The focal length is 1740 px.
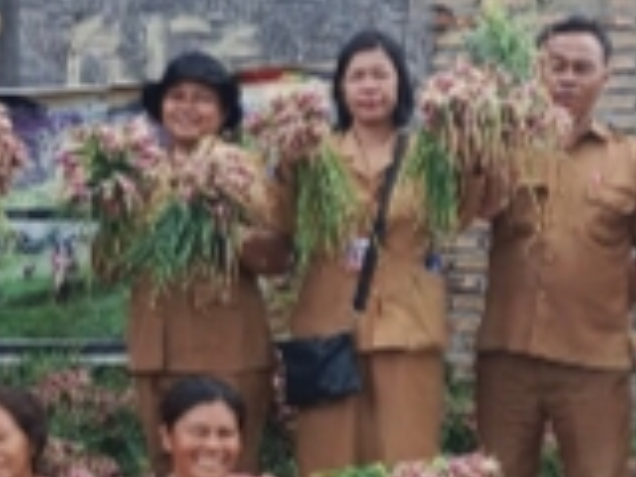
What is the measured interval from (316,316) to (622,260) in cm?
89

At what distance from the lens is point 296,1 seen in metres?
7.25

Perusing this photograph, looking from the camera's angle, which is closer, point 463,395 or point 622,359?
point 622,359

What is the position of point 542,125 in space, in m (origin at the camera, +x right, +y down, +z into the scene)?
(0.58, -0.29, 4.66)

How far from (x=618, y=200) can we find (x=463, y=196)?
1.66 feet

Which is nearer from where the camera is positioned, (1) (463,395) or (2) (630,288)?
(2) (630,288)

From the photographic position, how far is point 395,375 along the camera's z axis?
482 centimetres

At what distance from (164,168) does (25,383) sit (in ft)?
8.01

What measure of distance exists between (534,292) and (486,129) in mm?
601

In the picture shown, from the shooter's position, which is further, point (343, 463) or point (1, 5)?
point (1, 5)

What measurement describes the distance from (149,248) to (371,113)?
0.72m

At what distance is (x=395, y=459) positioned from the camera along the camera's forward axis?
481 centimetres

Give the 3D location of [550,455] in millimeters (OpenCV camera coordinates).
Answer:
(871, 824, 6750)

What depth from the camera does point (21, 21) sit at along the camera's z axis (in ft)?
23.1

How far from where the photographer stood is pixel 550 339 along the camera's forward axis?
4.97m

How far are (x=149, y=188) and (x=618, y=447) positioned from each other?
155cm

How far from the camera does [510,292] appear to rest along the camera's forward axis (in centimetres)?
502

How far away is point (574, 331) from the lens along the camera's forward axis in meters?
4.97

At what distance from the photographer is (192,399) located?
423cm

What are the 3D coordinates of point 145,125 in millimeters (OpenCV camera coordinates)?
(-472, -309, 4725)

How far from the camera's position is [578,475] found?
5.07 meters
